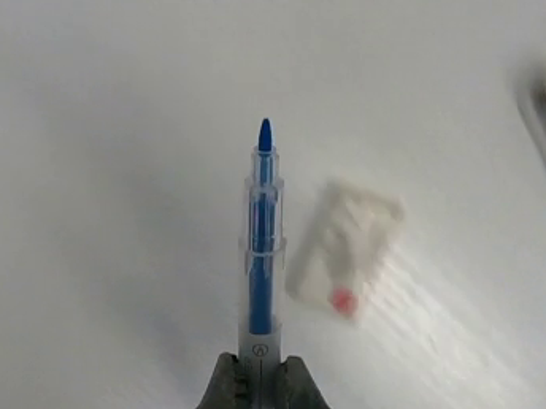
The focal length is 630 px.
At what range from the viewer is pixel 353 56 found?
11.19 inches

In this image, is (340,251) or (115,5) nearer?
(340,251)

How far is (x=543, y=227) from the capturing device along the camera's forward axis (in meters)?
0.280

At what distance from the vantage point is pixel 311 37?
28.5 centimetres

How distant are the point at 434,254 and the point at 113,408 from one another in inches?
6.43

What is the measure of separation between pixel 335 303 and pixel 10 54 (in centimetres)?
18.3

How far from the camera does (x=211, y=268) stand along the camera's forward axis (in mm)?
282

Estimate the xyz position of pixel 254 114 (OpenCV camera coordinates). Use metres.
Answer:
(-0.008, -0.039, 0.284)

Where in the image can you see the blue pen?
(262, 230)

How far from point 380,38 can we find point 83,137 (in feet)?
0.457

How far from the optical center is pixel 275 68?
0.934 ft

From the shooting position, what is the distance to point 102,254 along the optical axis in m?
0.284

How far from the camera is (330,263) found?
0.876 ft

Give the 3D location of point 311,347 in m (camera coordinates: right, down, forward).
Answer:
(0.018, 0.066, 0.280)

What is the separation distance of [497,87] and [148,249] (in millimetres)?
172

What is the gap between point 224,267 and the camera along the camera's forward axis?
282 mm
